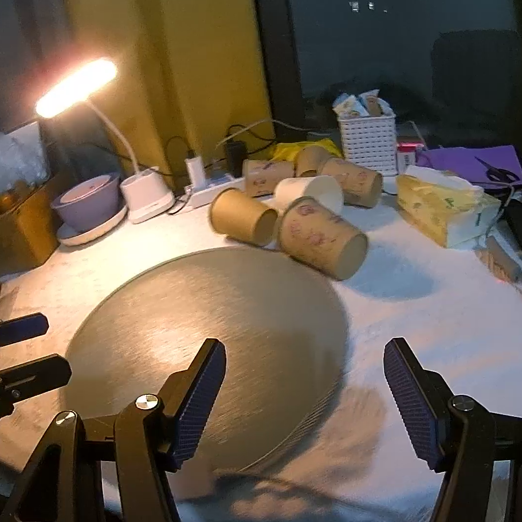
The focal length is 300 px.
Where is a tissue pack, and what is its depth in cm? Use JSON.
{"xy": [446, 209], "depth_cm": 30.9}
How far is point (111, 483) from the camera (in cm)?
14.8
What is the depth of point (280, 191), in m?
0.424
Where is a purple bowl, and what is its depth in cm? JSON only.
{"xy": [88, 195], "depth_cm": 44.5}
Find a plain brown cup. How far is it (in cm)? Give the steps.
Pixel: (243, 222)
Edges: (234, 240), (255, 198)
Apparent size = √((255 − 234)² + (240 − 198)²) = 47 px
True size ≈ 6.2 cm
Distance = focal length × true size ÷ apparent size = 300 × 6.2 ÷ 47 = 39.6 cm
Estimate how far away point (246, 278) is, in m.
0.338
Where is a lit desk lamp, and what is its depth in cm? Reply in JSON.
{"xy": [78, 89], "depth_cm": 31.4}
